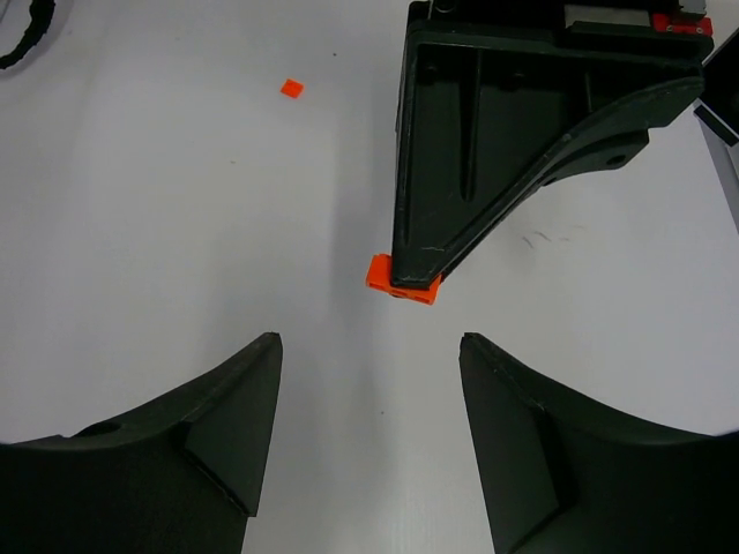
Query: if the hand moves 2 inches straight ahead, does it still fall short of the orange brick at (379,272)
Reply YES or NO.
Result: NO.
